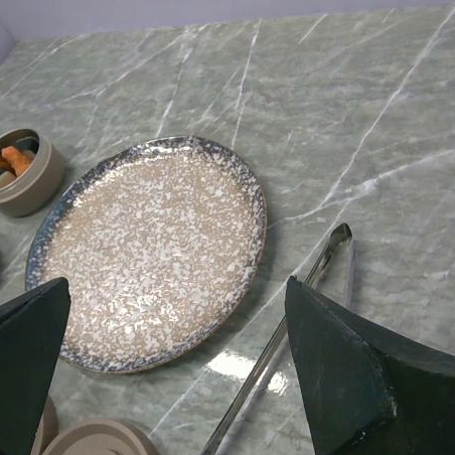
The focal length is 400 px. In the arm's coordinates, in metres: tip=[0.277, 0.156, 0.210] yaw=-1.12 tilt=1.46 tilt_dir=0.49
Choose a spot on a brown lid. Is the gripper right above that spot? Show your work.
Brown lid: at (99, 450)
Spot straight below the gripper: (277, 395)
Gap right in the image ≈ -0.146 m
Gap up in the image ≈ -0.036 m
Image right, in the arm's axes = (cos(yaw), sin(yaw)) = (cos(-1.12), sin(-1.12)) = (0.436, -0.900)
Image up, in the arm's axes = (-sin(yaw), cos(yaw)) = (0.900, 0.436)
Move = gap right × image right + gap up × image up = -0.146 × (0.436, -0.900) + (-0.036) × (0.900, 0.436) = (-0.096, 0.116) m
Target = tip + move = (0.277, 0.156) + (-0.096, 0.116) = (0.181, 0.272) m
Distance to move = √((-0.096)² + 0.116²) = 0.151 m
Lined up (within 0.02 m)? 0.151 ≥ 0.02, so no
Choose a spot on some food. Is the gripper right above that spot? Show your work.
Food: at (21, 161)
Spot straight below the gripper: (277, 395)
Gap right in the image ≈ -0.282 m
Gap up in the image ≈ 0.293 m
Image right, in the arm's axes = (cos(yaw), sin(yaw)) = (cos(-1.12), sin(-1.12)) = (0.436, -0.900)
Image up, in the arm's axes = (-sin(yaw), cos(yaw)) = (0.900, 0.436)
Move = gap right × image right + gap up × image up = -0.282 × (0.436, -0.900) + 0.293 × (0.900, 0.436) = (0.141, 0.382) m
Target = tip + move = (0.277, 0.156) + (0.141, 0.382) = (0.418, 0.538) m
Distance to move = √(0.141² + 0.382²) = 0.407 m
Lined up (within 0.02 m)? 0.407 ≥ 0.02, so no
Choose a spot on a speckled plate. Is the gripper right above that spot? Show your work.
Speckled plate: at (155, 237)
Spot straight below the gripper: (277, 395)
Gap right in the image ≈ -0.107 m
Gap up in the image ≈ 0.164 m
Image right, in the arm's axes = (cos(yaw), sin(yaw)) = (cos(-1.12), sin(-1.12)) = (0.436, -0.900)
Image up, in the arm's axes = (-sin(yaw), cos(yaw)) = (0.900, 0.436)
Move = gap right × image right + gap up × image up = -0.107 × (0.436, -0.900) + 0.164 × (0.900, 0.436) = (0.101, 0.168) m
Target = tip + move = (0.277, 0.156) + (0.101, 0.168) = (0.378, 0.324) m
Distance to move = √(0.101² + 0.168²) = 0.196 m
Lined up (within 0.02 m)? 0.196 ≥ 0.02, so no
